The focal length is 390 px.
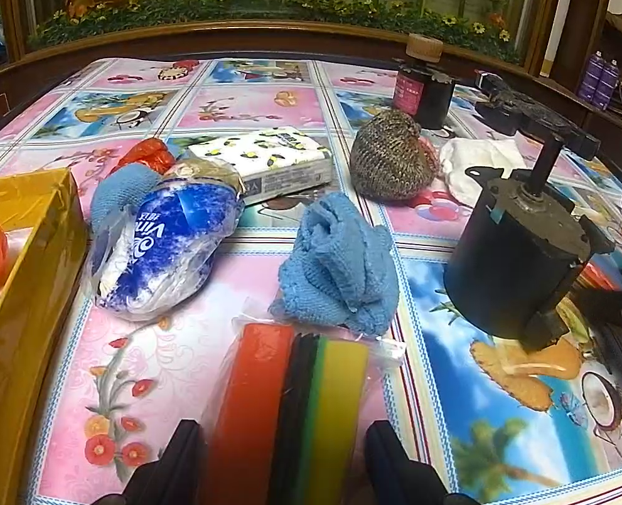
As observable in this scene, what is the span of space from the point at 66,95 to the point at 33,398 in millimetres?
411

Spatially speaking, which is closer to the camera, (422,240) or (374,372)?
(374,372)

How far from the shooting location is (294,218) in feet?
0.707

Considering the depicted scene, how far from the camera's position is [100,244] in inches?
6.09

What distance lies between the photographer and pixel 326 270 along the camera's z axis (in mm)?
139

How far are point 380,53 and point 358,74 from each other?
29.76 inches

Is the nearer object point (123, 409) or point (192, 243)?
point (123, 409)

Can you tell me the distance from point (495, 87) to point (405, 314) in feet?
1.656

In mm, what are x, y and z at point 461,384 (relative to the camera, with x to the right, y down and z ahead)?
(63, 52, 144)

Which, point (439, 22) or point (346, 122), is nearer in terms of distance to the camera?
point (346, 122)

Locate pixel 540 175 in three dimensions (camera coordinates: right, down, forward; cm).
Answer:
(10.0, -3.8, 14.7)

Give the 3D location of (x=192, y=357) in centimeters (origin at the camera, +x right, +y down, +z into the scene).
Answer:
(-4.6, 4.0, 14.1)

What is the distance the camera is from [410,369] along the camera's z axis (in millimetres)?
147

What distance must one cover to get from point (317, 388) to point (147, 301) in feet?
0.245

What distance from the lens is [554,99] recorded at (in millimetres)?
1150

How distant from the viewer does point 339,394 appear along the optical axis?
0.110 m

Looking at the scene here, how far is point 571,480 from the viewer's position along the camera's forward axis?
111 mm

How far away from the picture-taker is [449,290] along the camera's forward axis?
0.182 metres

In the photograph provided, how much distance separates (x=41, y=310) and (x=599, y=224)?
408 mm

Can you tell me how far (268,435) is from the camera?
0.104 metres

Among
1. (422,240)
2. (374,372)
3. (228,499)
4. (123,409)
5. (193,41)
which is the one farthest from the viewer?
(193,41)

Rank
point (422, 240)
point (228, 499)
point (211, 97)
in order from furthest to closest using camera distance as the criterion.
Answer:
point (211, 97) → point (422, 240) → point (228, 499)

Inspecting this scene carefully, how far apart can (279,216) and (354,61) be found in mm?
454
